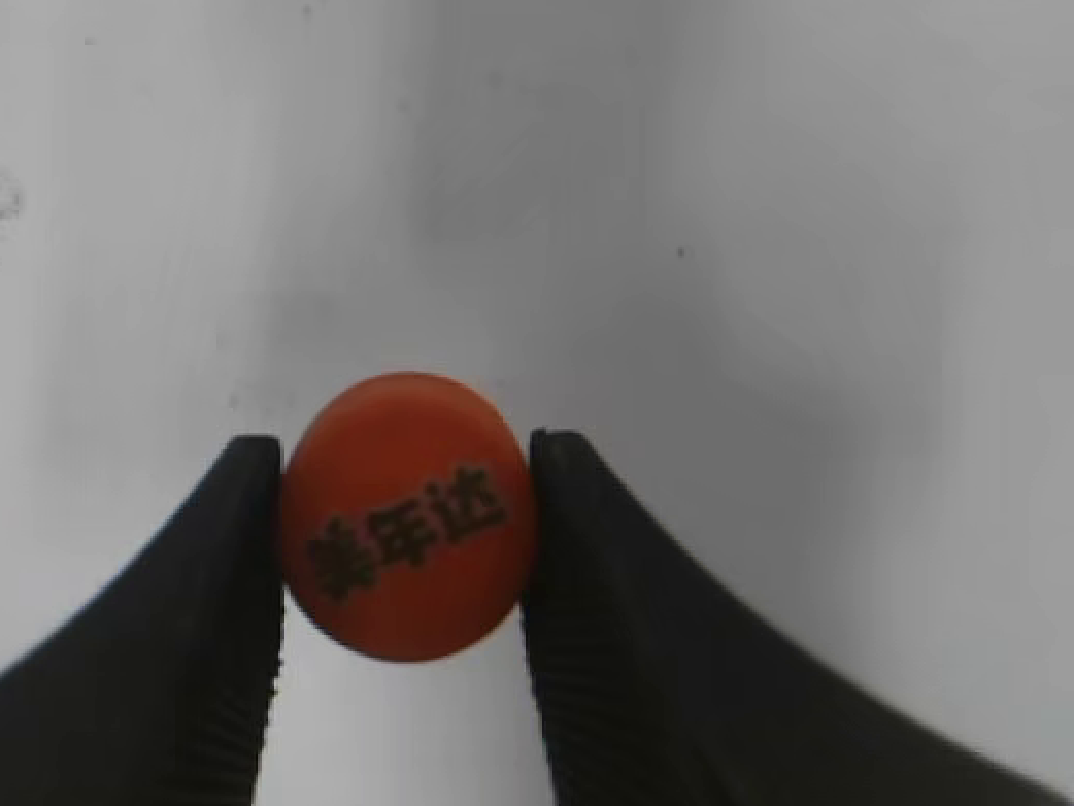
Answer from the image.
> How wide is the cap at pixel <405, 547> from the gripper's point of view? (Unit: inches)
About 1.1 inches across.
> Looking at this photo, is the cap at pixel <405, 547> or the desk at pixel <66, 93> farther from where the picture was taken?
It would be the desk.
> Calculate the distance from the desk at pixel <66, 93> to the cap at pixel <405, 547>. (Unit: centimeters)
Best guess: 9.7 centimeters.
